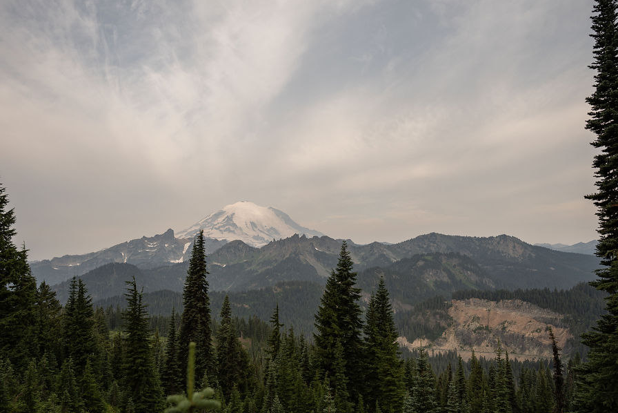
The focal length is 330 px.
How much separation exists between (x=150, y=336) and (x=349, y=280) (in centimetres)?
2481

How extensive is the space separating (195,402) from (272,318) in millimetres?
47170

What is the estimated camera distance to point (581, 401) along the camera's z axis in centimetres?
2055

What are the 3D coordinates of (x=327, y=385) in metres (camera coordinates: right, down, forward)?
(1.63, 15.55, 28.97)

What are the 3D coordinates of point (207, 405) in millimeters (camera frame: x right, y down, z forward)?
(-1290, 2515, 4229)

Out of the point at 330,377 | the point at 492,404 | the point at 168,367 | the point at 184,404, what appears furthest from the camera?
the point at 492,404

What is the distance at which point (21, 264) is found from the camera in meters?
33.0

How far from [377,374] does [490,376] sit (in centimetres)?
4665

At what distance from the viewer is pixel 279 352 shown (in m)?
45.7

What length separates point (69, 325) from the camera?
1804 inches

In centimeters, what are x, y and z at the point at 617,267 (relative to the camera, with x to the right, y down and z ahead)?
(1713, 341, 1858)

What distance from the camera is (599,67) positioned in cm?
2140

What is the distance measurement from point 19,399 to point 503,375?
70.1 metres

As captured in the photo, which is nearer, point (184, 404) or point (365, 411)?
point (184, 404)

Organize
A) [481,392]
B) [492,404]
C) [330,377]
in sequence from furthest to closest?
[481,392] → [492,404] → [330,377]

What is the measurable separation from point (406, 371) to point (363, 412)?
30.1 meters

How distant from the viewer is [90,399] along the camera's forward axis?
31.0m

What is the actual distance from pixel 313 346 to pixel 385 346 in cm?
938

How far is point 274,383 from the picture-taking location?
135ft

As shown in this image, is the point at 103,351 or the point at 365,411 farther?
the point at 103,351

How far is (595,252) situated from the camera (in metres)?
21.9

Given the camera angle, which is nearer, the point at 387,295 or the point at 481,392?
the point at 387,295

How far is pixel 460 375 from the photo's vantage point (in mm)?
69503
